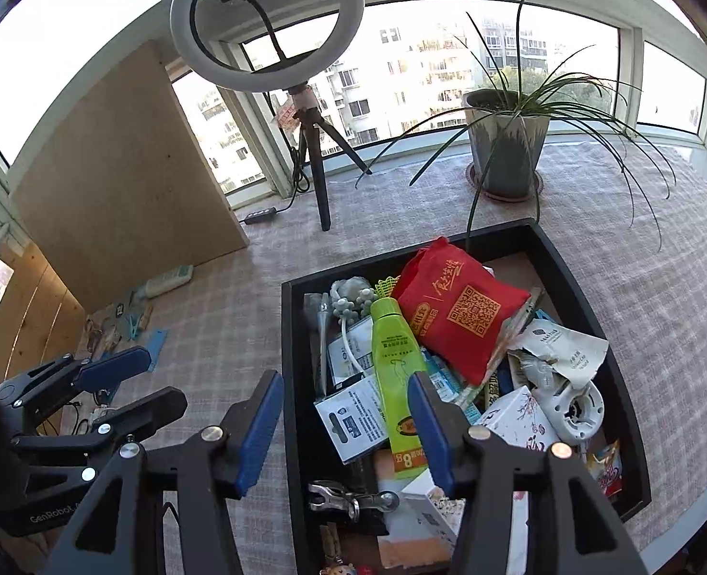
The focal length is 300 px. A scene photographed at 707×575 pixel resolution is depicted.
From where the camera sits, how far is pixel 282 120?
356 millimetres

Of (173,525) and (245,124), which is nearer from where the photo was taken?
(173,525)

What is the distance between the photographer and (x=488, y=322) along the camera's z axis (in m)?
0.214

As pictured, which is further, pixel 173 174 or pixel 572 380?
pixel 173 174

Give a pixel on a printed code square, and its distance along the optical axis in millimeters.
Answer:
[459, 306], 226 millimeters

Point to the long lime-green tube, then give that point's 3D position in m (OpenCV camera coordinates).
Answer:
(394, 363), at (0.033, 0.059, 0.223)

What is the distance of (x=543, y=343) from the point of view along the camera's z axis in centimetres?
20.7

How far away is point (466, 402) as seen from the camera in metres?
0.207

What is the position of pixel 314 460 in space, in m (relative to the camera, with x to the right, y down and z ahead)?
(-0.034, 0.153, 0.228)

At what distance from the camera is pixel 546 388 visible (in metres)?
0.189

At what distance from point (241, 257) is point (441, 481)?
1.498 ft

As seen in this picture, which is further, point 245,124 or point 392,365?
point 245,124

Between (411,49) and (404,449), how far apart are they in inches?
21.01

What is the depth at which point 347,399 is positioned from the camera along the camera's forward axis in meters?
0.222

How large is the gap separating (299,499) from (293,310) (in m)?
0.191

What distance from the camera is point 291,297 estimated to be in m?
0.320

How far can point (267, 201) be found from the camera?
1.750 feet

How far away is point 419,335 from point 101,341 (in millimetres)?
638

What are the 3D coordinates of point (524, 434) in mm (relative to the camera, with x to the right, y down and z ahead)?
(120, 100, 161)

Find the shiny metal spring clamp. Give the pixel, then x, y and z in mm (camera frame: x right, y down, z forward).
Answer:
[350,498], at (-1, 153, 175)
